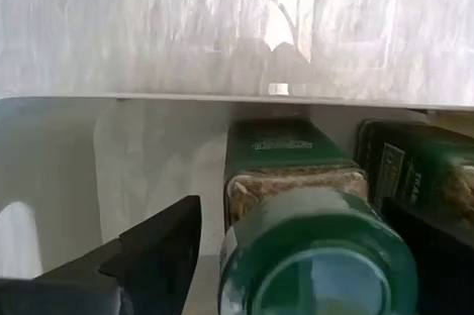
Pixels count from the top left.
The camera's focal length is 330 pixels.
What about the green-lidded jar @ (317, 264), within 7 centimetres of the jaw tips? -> yes
